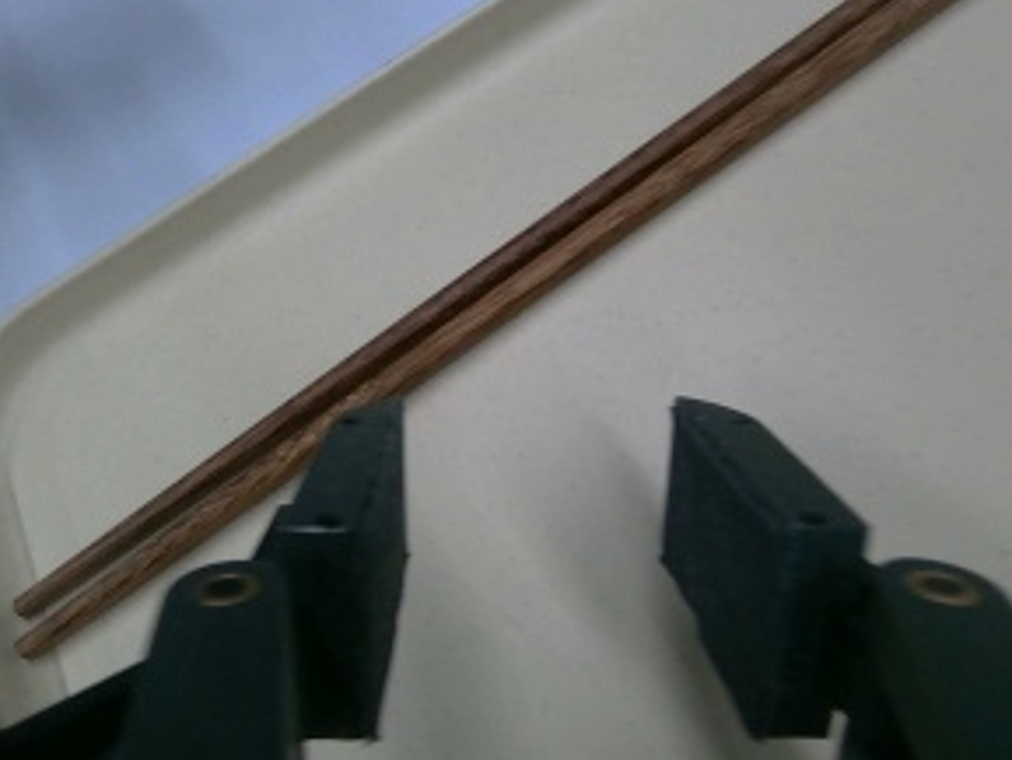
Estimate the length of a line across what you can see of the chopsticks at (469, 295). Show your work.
Real size: about 1.3 cm
Edge pixels: (456, 277), (493, 328)
Size in the image = sqrt((493 - 456)^2 + (328 - 277)^2) = 63 px
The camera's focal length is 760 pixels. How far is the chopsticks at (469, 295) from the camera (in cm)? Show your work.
Depth = focal length * real size / size in the image = 760 * 1.3 / 63 = 15.7 cm
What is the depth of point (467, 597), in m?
0.134
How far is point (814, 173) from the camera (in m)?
0.151
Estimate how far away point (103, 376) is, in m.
0.173
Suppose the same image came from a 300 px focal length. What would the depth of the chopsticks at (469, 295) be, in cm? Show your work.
Depth = focal length * real size / size in the image = 300 * 1.3 / 63 = 6.2 cm
